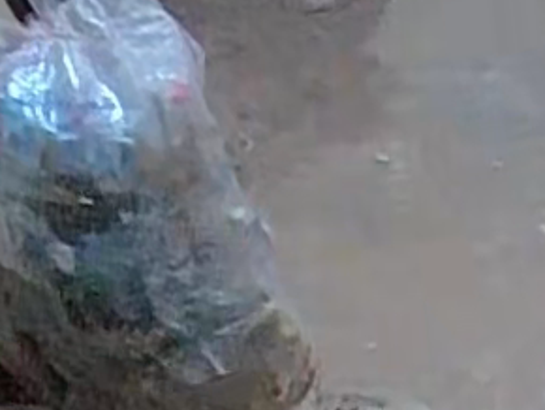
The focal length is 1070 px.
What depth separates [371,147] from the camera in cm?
257.2

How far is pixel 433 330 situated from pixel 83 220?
62.6 centimetres

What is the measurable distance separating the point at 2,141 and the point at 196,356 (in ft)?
1.341

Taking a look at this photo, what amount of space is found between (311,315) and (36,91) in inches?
21.14

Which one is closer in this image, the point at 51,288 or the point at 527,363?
the point at 51,288

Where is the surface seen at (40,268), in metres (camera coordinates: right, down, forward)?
(-0.331, 0.089, 1.534)

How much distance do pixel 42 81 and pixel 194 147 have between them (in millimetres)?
230

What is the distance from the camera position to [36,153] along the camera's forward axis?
4.841ft

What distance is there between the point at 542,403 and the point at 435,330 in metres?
0.206

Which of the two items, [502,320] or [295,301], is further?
[502,320]

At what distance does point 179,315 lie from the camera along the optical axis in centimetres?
153.8

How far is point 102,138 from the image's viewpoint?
4.737 ft

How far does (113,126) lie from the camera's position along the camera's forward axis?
4.783 ft

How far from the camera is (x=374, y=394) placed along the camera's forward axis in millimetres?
1713

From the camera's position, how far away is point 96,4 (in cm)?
156.6

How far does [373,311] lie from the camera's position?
1.737 m

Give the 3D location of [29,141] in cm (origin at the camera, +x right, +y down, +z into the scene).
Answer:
(-33.5, -8.7, 147.4)

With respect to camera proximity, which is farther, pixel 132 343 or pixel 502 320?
pixel 502 320

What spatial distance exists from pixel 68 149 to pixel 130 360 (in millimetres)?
314

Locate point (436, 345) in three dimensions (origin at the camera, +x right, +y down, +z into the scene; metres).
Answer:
(0.271, 0.230, 1.763)

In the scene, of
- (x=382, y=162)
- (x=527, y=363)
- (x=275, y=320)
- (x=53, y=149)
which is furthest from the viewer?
(x=382, y=162)

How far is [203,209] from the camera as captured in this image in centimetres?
153.0

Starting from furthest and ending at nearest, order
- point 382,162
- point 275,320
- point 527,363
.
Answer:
point 382,162
point 527,363
point 275,320
